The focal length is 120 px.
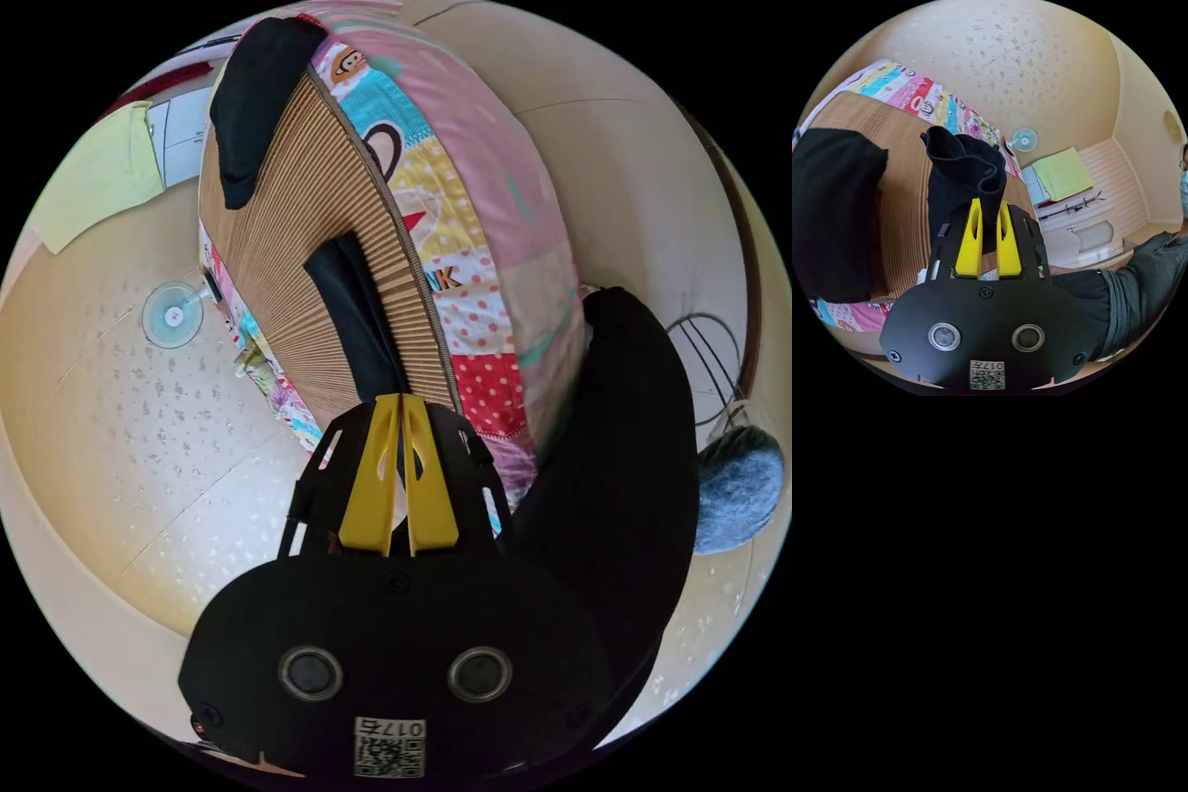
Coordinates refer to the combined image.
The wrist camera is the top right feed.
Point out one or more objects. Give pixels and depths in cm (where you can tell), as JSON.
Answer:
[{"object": "black pants", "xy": [965, 165]}, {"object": "fan", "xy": [1024, 138]}, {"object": "green cloth", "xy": [1062, 173], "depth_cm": 210.4}, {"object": "striped mat", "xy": [903, 193]}]

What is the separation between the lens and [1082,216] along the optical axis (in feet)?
6.656

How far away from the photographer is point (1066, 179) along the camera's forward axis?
6.723ft

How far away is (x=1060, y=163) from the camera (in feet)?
7.009

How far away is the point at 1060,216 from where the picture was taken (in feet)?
7.534

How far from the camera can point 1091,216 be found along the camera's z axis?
192.5 cm

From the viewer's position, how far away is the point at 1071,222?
2159mm

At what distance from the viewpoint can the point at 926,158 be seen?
45.7cm

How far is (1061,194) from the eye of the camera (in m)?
2.080

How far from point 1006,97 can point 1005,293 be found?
5.276 ft

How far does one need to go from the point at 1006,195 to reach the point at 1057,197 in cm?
166.9

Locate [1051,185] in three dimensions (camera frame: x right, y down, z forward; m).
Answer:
(1.220, -0.333, 2.186)

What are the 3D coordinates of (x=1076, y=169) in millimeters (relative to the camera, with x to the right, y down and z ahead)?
(1744, -674, 1966)

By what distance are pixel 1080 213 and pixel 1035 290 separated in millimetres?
2755

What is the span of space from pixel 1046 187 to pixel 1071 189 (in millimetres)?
525
